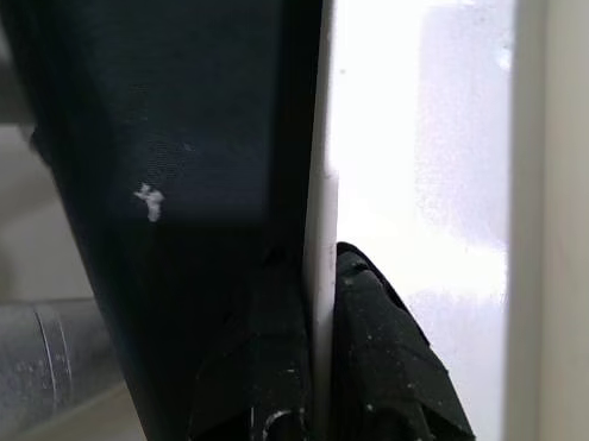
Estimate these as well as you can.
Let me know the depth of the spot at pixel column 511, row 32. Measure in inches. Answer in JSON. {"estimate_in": 6.7}
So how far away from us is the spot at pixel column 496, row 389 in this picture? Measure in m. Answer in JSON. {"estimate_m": 0.151}
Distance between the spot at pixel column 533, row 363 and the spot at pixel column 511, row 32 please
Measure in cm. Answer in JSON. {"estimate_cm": 10.9}
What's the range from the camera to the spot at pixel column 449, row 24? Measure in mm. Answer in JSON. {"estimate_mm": 164}
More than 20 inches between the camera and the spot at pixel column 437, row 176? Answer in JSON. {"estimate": false}
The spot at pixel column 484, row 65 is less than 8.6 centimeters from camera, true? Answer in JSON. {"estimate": false}
